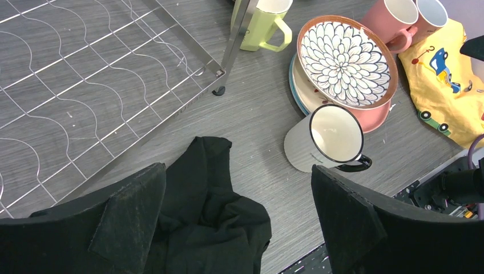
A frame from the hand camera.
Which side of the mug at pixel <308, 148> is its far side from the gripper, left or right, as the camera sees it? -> right
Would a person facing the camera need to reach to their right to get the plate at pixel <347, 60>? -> no
